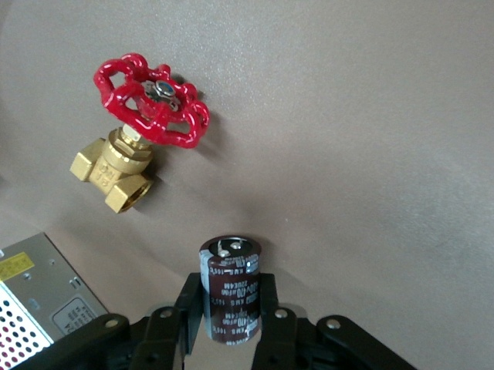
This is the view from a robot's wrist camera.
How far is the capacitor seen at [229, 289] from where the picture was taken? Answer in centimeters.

14.0

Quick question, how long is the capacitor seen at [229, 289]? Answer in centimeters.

5.4

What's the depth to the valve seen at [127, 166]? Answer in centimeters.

14.5

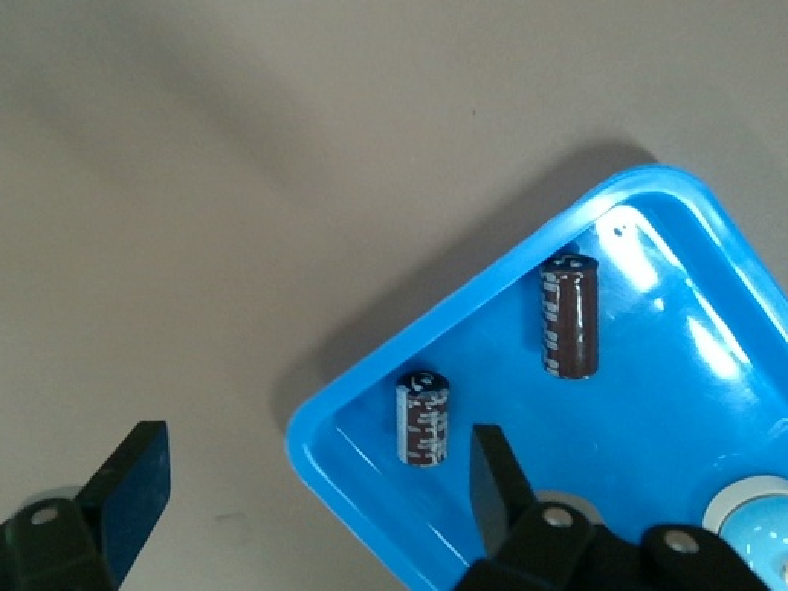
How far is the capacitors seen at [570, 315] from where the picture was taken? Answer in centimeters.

30.4

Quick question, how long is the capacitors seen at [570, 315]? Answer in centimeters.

6.5

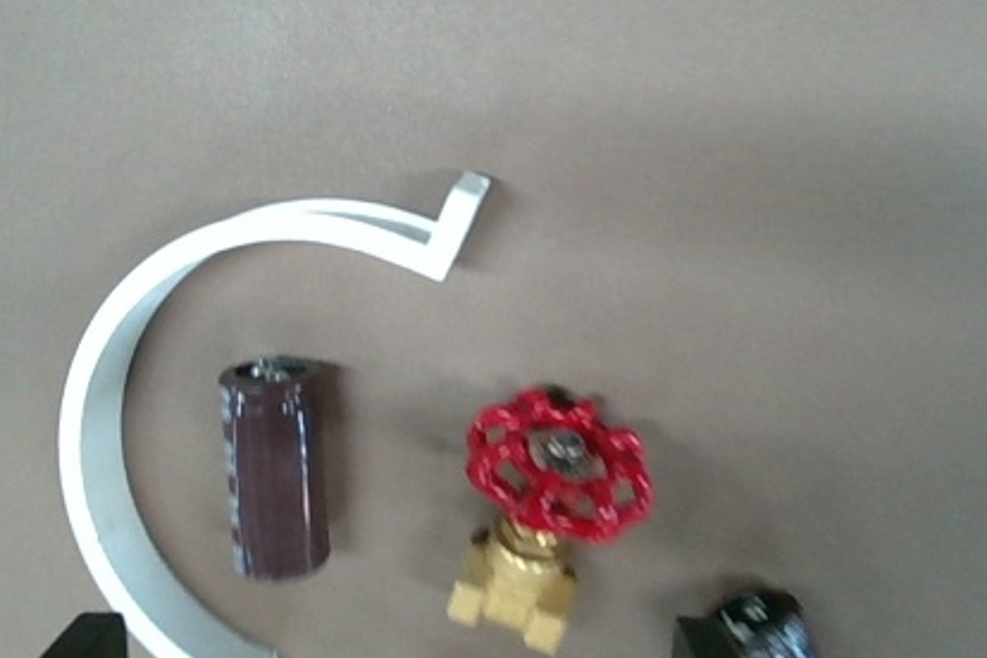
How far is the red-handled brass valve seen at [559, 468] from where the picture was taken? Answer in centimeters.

24.3

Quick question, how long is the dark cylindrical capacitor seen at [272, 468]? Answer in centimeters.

6.5

